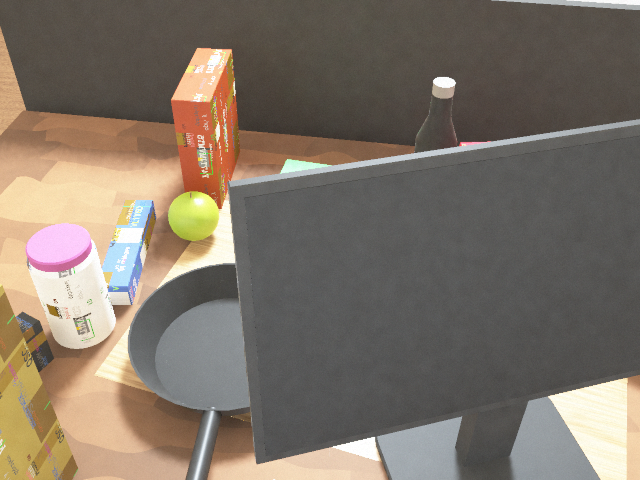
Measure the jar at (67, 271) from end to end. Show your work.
True size ≈ 16.0 cm
Endpoints: (50, 226), (94, 344)
Size in pixels = √((94 − 50)² + (344 − 226)²) = 126 px
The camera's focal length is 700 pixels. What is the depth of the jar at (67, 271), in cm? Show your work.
Distance = focal length × true size ÷ size in pixels = 700 × 16.0 ÷ 126 = 88.9 cm
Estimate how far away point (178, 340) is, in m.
0.900
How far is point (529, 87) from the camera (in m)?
1.171
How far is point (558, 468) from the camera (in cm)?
76.0
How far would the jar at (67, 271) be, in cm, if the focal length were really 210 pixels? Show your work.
Distance = focal length × true size ÷ size in pixels = 210 × 16.0 ÷ 126 = 26.7 cm
